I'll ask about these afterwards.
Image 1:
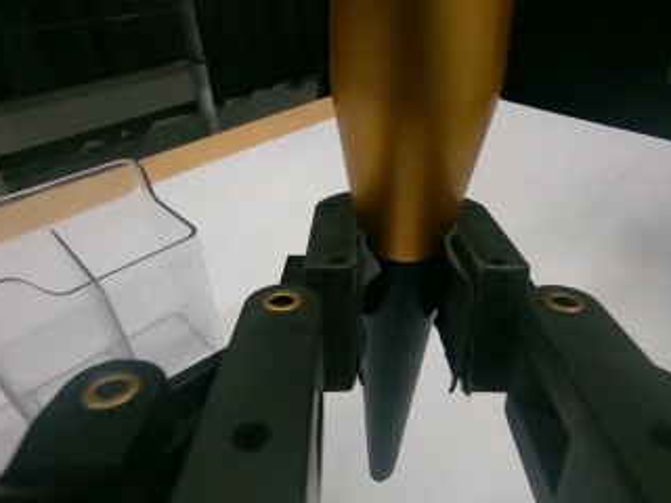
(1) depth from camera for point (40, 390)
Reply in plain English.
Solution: Close to 179 mm.
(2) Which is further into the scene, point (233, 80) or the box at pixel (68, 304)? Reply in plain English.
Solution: Looks like point (233, 80).
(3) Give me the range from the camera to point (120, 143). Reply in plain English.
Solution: Estimated at 2060 mm.
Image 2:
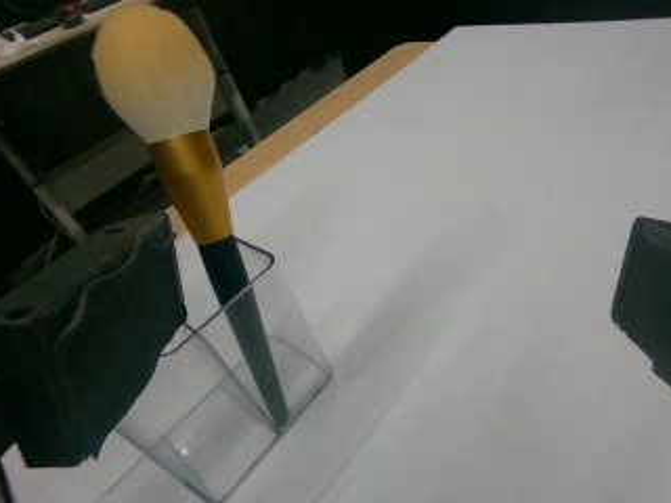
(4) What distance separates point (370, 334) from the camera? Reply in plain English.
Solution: Maybe 259 mm.
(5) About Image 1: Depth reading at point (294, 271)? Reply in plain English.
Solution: About 92 mm.
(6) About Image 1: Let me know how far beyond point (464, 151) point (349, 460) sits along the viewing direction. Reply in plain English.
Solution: Looks like 123 mm.
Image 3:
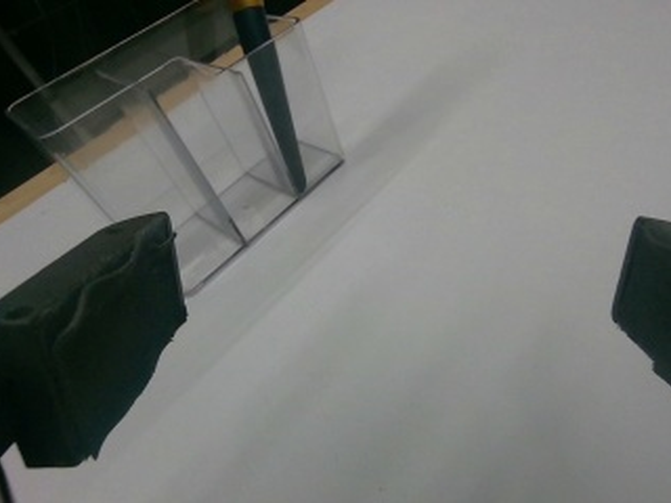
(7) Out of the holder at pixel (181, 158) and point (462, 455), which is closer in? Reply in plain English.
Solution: Point (462, 455) is nearer.
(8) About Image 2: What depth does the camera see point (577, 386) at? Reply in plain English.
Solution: 199 mm or so.
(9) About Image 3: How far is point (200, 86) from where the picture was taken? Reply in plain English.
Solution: Depth: 202 mm.
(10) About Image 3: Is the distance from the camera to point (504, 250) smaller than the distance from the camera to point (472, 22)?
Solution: Yes
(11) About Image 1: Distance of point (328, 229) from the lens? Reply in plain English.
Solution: 92 mm or so.
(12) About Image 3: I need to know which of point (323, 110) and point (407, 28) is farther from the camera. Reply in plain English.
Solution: Point (407, 28), I'd say.
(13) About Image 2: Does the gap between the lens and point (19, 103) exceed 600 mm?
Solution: Yes
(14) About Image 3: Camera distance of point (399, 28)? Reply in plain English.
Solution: Estimated at 398 mm.
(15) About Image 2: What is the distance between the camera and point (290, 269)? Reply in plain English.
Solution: That's 325 mm.
